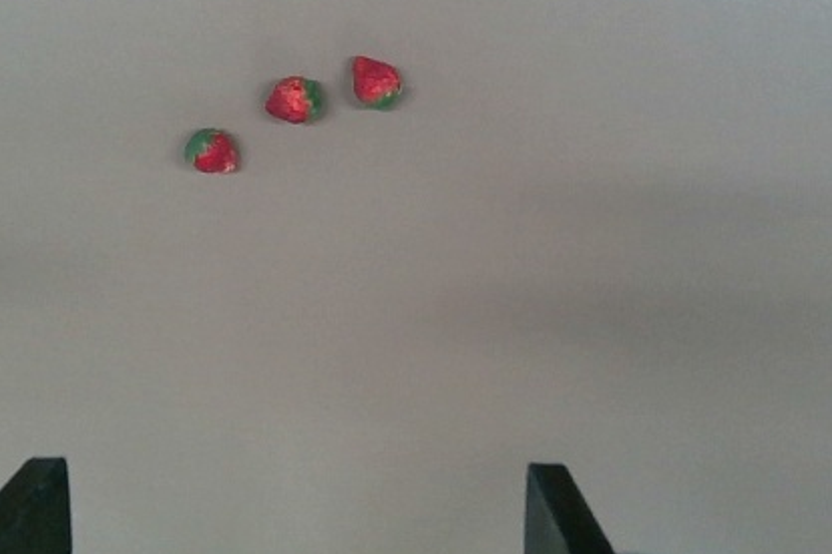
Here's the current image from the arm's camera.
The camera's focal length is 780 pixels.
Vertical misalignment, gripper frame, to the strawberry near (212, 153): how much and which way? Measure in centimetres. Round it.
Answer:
You need 5 cm up.
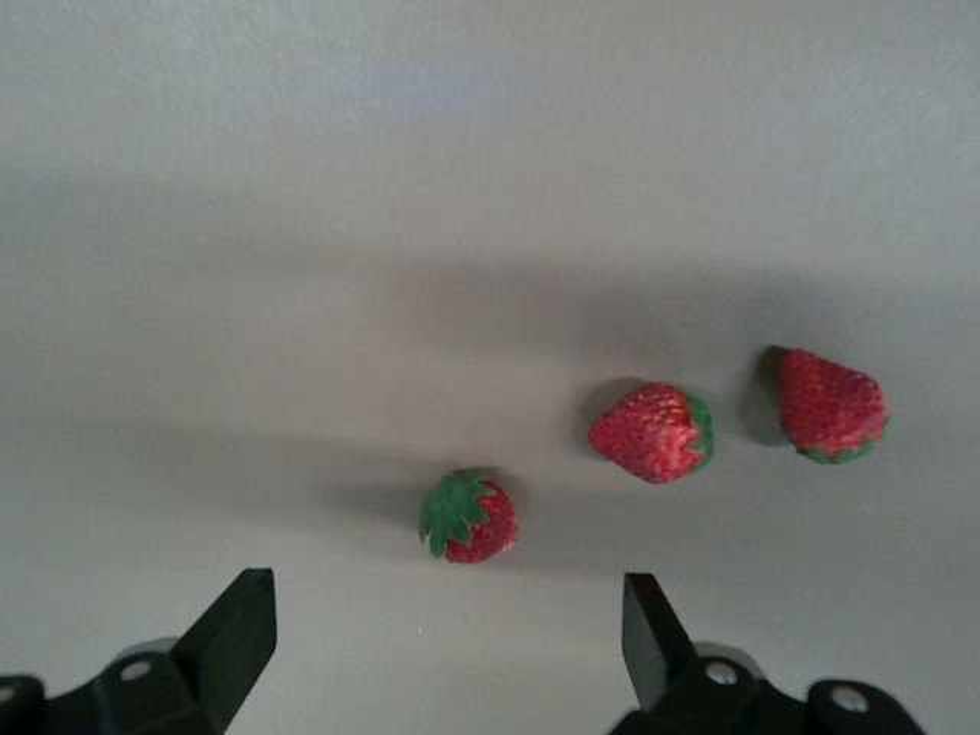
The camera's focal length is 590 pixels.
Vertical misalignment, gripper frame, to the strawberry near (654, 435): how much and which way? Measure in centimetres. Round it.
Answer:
You need 4 cm up.
